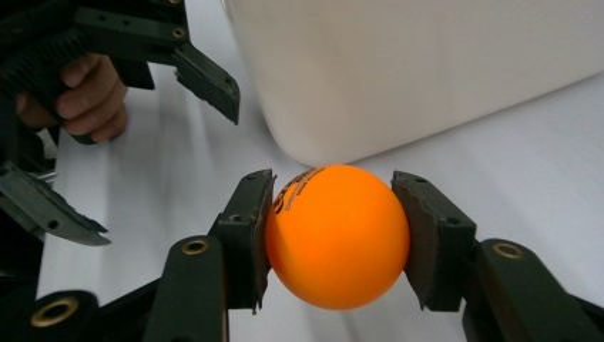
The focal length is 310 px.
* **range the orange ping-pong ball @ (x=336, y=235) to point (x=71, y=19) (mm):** 162
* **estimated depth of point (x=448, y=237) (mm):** 62
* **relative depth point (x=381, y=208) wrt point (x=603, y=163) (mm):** -105
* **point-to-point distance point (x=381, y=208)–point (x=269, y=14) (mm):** 77
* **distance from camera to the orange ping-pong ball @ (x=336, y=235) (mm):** 65
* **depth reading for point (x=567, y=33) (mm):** 149
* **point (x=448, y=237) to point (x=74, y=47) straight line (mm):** 174
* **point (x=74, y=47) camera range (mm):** 144
